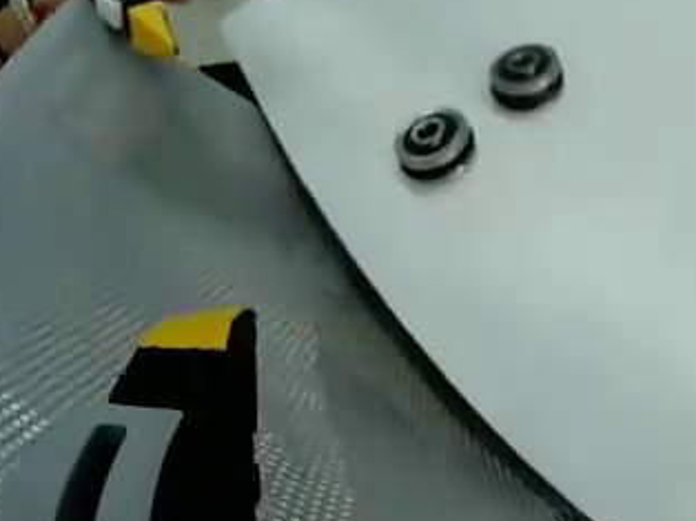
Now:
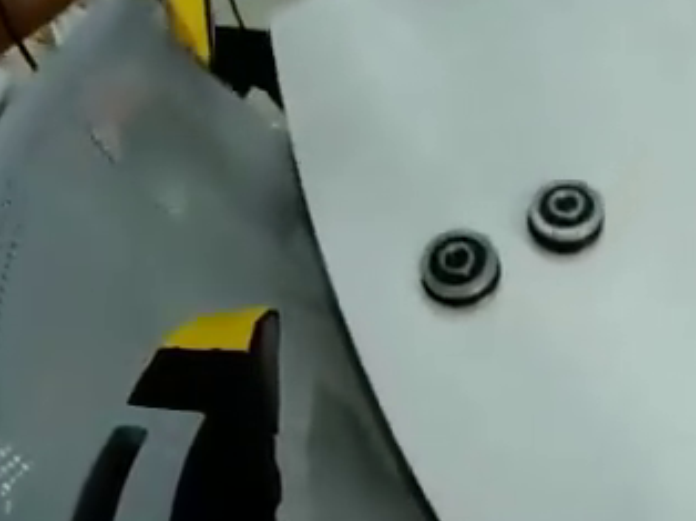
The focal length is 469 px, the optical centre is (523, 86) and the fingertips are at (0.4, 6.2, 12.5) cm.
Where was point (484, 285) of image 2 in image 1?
[458, 151]
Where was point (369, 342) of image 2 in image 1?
[353, 234]
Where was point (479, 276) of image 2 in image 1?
[452, 143]
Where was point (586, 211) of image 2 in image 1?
[543, 65]
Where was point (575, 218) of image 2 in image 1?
[533, 72]
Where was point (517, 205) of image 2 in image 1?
[478, 83]
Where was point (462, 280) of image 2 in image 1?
[435, 149]
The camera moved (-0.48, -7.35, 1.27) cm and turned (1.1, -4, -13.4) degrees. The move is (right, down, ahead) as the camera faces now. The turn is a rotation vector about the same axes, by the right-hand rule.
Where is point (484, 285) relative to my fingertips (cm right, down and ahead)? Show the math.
Same point in image 1: (458, 151)
Lens distortion: too large to triangulate
Depth by eye ≈ 22.4 cm
Right of the camera ≈ -2.0 cm
Down from the camera ≈ 10.2 cm
Offset = (right, down, depth) - fingertips = (-2.0, 10.2, 22.4) - (0.4, 6.2, 12.5) = (-2.4, 4.0, 9.9) cm
Would closing now pinch that exact spot? no
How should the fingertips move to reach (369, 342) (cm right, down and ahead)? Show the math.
Same point in image 1: (353, 234)
Lens distortion: too large to triangulate
Depth by eye ≈ 21.4 cm
Right of the camera ≈ -8.2 cm
Down from the camera ≈ 13.7 cm
Offset = (right, down, depth) - fingertips = (-8.2, 13.7, 21.4) - (0.4, 6.2, 12.5) = (-8.6, 7.5, 8.9) cm
Would closing now pinch that exact spot? no
